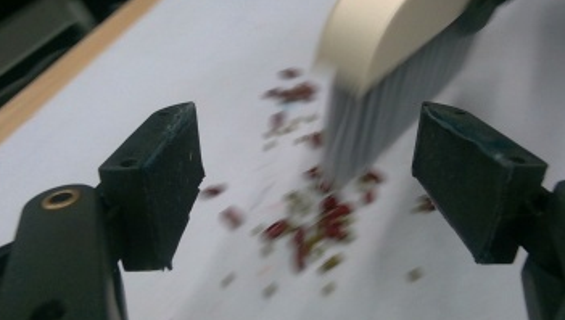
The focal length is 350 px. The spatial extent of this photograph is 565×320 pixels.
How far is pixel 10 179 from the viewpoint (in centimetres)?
30.5

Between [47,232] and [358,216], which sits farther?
[358,216]

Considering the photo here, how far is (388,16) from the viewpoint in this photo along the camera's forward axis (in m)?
0.128

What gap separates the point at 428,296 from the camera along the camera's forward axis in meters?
0.183

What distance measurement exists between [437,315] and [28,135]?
37.4 cm

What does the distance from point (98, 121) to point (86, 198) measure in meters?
0.291

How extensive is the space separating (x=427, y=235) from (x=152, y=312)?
0.549 feet

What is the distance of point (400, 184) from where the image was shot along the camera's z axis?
0.224m

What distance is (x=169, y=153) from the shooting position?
85 millimetres

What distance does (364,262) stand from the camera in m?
0.200

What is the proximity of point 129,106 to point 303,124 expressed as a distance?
17.3 cm

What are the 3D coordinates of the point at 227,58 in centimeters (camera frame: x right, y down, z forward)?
(-5.4, -10.1, 34.5)

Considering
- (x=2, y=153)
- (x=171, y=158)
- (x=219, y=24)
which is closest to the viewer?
(x=171, y=158)

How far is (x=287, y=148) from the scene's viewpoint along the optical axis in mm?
260

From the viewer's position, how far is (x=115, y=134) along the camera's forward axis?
1.023 ft

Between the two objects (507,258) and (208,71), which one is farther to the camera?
(208,71)

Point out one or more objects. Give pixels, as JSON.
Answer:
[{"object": "bristles", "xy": [366, 108]}]

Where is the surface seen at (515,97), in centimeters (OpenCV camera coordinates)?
(16.8, -4.5, 24.5)
